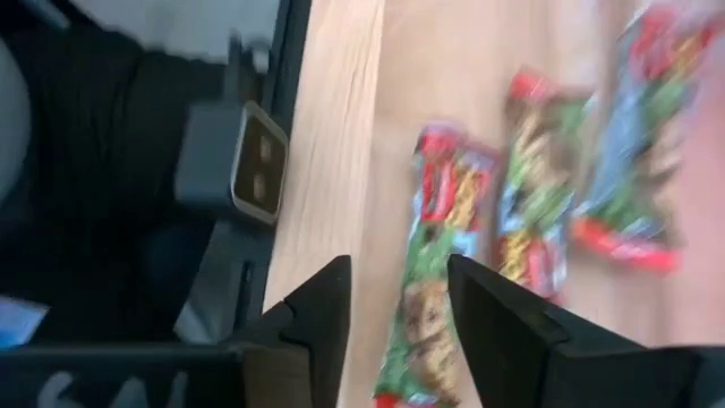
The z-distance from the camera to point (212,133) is 147 millimetres.
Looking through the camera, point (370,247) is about 181 millimetres away.
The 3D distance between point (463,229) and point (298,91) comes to 118 millimetres.
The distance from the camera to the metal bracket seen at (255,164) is 157 millimetres.
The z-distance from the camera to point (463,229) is 170 millimetres.
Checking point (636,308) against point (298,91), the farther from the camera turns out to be point (298,91).
